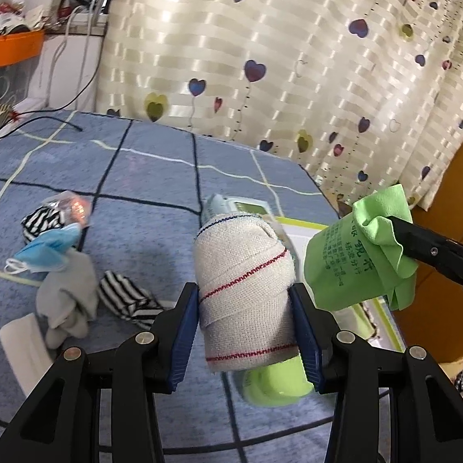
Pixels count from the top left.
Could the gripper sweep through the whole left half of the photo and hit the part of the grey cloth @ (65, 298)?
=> Yes
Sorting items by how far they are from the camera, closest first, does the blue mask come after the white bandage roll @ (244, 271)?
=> Yes
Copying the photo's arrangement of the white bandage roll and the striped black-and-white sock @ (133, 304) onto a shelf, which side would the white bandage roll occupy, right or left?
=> Right
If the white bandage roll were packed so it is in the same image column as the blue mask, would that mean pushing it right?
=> No
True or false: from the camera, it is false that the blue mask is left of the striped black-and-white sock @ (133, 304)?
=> False
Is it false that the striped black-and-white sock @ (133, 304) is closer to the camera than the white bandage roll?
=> Yes
